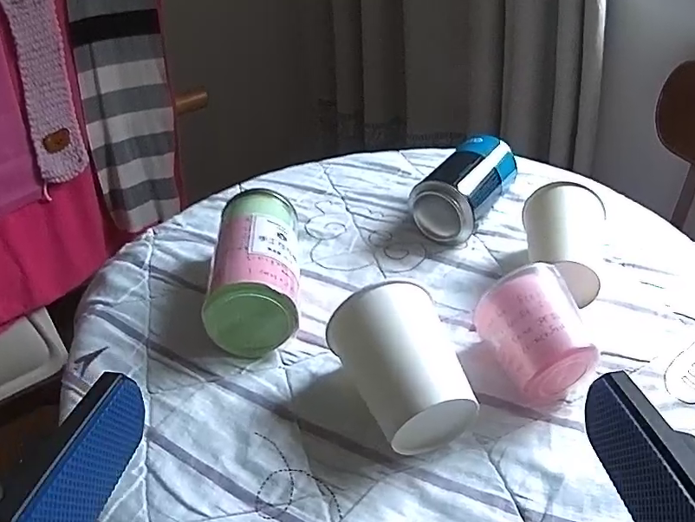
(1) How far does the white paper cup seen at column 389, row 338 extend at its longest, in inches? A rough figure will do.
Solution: It measures roughly 4 in.
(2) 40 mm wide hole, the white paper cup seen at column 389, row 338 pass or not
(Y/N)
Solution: N
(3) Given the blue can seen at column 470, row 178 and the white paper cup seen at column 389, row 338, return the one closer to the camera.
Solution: The white paper cup is closest.
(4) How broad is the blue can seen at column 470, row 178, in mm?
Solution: 56 mm
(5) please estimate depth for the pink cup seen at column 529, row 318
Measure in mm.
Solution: Looks like 300 mm.
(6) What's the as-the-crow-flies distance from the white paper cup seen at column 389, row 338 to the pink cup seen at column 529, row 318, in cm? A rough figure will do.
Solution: About 8 cm, straight-line.
